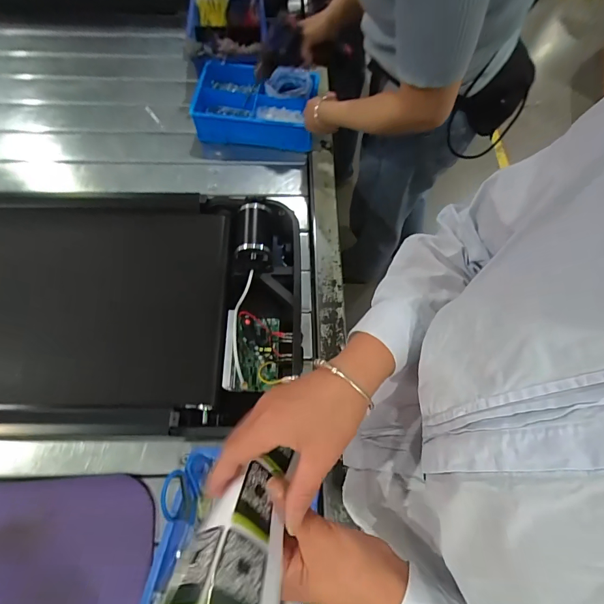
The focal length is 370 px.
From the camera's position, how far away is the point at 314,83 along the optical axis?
3.229 feet

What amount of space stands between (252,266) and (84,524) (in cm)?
53.9

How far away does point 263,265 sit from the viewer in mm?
741

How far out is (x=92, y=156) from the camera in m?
0.903

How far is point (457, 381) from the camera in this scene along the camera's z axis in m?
0.259

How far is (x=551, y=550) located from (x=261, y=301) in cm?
66.1

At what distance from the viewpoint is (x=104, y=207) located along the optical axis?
730 mm

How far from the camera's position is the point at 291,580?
278 mm

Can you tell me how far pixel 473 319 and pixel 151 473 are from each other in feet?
2.032

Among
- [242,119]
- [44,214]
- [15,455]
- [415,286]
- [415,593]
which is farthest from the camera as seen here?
[242,119]

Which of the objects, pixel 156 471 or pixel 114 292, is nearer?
pixel 156 471

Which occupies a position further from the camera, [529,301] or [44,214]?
[44,214]

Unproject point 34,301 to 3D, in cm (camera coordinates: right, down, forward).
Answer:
(-51.6, -0.3, 71.2)

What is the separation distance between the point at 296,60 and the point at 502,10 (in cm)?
48.7

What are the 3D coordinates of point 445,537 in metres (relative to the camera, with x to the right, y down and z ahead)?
(0.097, 0.159, 0.256)

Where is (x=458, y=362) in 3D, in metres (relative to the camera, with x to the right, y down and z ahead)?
(0.110, 0.042, 0.260)

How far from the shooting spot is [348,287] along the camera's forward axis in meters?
1.567

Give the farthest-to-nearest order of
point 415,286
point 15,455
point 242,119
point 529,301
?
point 242,119 > point 15,455 > point 415,286 > point 529,301

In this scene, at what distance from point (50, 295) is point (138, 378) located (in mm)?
237

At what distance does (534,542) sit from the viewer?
0.196 meters

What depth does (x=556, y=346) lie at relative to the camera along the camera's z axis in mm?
206

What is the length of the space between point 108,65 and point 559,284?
4.288ft

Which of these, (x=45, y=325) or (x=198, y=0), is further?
(x=198, y=0)
